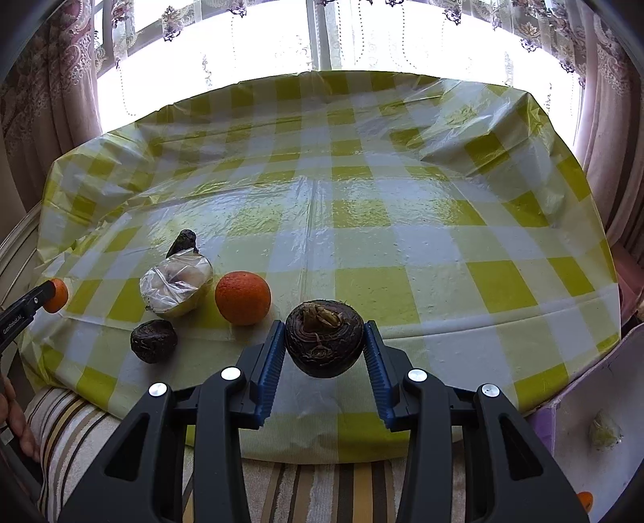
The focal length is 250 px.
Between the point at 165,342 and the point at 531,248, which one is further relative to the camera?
the point at 531,248

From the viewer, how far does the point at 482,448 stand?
0.148 feet

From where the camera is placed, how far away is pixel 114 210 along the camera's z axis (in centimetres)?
34.4

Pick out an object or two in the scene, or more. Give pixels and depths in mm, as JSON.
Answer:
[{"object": "wrinkled dark fruit", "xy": [154, 340], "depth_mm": 128}]

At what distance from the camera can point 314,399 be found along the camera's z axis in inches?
4.91

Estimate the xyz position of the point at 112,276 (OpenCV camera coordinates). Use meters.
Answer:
(-0.255, 0.012, 0.219)

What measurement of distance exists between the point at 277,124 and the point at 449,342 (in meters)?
0.525

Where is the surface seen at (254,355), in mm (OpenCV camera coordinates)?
(-27, 35, 90)

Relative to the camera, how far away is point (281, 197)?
11.67 inches

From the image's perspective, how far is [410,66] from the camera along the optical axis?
0.457 metres

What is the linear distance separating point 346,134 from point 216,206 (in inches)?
11.56

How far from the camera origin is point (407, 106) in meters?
0.420

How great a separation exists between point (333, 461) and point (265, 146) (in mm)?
510

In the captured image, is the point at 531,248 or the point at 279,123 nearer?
the point at 531,248

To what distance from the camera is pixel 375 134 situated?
1.382ft

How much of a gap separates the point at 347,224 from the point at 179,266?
0.158m

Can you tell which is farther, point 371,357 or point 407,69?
point 407,69

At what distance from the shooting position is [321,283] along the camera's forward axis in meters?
0.188
